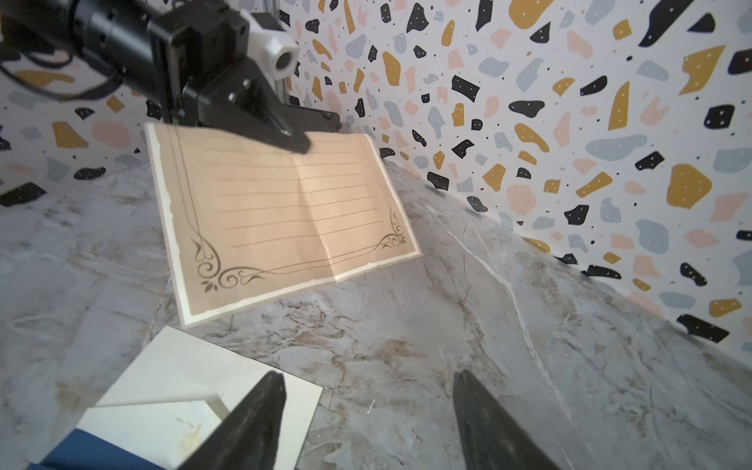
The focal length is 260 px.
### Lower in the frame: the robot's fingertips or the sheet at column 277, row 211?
In the frame, the robot's fingertips appear lower than the sheet at column 277, row 211.

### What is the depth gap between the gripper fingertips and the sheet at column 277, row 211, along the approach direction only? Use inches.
Looks like 4.5in.

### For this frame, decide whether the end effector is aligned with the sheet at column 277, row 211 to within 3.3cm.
No.

